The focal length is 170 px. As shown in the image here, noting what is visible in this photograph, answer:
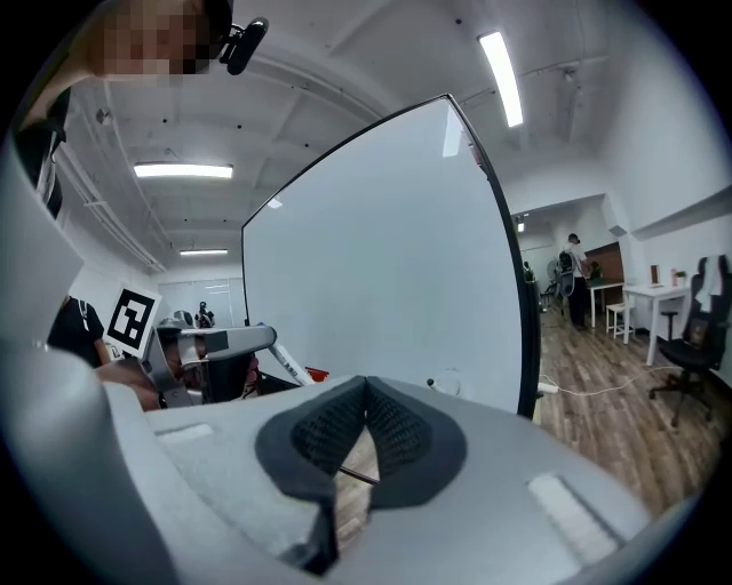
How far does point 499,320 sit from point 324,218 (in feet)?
1.913

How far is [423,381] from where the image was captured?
0.404 meters

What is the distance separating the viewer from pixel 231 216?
3.644 m

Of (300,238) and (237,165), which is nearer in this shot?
(300,238)

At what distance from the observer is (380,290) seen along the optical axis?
1.512ft

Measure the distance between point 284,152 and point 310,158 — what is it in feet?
1.588

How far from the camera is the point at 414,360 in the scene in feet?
1.367

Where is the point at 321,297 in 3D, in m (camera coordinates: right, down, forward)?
(-0.153, 0.025, 0.571)

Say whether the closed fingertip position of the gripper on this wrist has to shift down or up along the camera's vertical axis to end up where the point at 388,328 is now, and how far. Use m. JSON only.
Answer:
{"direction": "down", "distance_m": 0.049}

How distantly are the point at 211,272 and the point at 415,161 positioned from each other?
5.771 meters

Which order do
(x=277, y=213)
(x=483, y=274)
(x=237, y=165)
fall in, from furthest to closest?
1. (x=237, y=165)
2. (x=277, y=213)
3. (x=483, y=274)

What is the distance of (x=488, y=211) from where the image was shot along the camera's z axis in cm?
31.5

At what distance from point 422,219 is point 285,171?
3.649 metres

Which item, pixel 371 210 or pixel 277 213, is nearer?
pixel 371 210

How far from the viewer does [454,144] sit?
1.094ft

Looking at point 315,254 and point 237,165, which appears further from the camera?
point 237,165

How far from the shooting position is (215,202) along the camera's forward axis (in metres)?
2.934

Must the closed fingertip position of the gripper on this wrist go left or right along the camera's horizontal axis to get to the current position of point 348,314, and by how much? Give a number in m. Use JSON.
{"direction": "left", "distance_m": 0.051}

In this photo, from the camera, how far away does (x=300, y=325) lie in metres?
0.640

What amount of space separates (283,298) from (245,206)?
4.330 metres

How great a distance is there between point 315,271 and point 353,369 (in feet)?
1.161

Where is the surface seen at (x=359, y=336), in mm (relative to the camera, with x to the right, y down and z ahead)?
(-22, 137, 500)

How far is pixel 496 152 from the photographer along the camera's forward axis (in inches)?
86.08

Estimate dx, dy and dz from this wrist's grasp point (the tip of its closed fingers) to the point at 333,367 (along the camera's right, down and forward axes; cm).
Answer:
(-11.0, 21.4, 45.6)

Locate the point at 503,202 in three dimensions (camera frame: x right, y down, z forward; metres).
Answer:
(0.298, -0.192, 0.295)

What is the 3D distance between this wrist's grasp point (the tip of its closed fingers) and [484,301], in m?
0.346

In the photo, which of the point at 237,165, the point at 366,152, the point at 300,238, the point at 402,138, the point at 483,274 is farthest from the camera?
the point at 237,165
